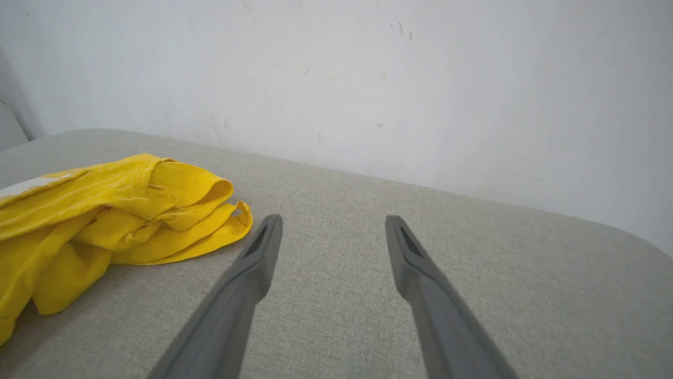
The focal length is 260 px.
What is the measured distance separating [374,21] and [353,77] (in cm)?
9.4

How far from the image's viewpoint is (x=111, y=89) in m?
0.65

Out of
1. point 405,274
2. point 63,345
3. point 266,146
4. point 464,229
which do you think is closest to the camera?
point 405,274

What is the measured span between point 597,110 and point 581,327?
370mm

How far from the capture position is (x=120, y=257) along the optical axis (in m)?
0.21

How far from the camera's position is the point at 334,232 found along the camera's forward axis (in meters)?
0.27

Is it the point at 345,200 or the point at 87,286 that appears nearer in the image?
the point at 87,286

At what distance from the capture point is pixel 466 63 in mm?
408

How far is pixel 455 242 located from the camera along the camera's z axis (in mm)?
275

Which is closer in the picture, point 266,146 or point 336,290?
point 336,290

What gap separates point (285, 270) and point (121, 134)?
0.48 meters

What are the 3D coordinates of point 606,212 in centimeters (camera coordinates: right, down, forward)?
(51.0, 4.3, 46.3)

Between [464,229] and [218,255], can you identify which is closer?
[218,255]

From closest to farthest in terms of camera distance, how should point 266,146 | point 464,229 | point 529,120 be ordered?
point 464,229
point 529,120
point 266,146

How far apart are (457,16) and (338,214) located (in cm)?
34.8

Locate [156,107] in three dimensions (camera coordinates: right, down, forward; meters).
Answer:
(-0.447, -0.206, 0.640)

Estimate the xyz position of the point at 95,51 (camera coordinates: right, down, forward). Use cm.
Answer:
(-58.1, -33.6, 60.0)

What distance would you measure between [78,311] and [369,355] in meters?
0.21

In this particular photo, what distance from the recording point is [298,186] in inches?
13.76

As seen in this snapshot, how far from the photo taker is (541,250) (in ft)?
0.92

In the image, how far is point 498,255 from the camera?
0.27 metres

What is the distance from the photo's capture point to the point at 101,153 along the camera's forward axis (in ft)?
1.28
